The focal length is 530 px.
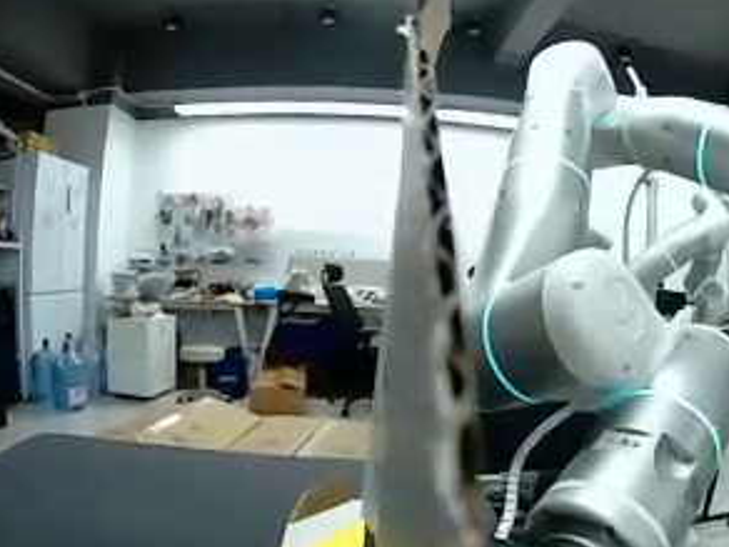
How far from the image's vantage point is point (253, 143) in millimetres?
5041

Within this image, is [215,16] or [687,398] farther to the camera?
[215,16]

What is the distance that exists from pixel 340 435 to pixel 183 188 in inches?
159.89

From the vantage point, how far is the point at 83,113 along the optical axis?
4391mm

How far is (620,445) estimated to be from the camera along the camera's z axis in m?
0.29

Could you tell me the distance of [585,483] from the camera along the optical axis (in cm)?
27.4

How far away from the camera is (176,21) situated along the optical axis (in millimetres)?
4330

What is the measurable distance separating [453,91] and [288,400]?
3.03 metres

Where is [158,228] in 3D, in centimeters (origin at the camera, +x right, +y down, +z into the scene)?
(-204.6, -48.4, 498.1)

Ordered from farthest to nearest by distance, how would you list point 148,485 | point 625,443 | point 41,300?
point 41,300 > point 148,485 > point 625,443

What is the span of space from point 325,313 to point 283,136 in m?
1.89

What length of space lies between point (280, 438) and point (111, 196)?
3.89 metres

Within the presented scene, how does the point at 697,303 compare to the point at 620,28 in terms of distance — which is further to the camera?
the point at 620,28

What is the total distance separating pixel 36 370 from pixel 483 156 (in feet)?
14.30

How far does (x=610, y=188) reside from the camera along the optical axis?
15.771 feet

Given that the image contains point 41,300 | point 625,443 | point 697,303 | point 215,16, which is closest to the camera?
point 625,443

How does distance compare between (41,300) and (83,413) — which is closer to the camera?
(83,413)

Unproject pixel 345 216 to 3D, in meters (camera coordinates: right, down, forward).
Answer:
(-0.177, -0.547, 4.980)

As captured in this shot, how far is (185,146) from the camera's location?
16.531 ft

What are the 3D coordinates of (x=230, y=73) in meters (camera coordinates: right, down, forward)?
(-1.229, -1.872, 4.548)

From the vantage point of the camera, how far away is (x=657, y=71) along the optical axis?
4515 mm

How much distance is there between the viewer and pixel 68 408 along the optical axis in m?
3.21

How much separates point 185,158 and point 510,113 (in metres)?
3.19
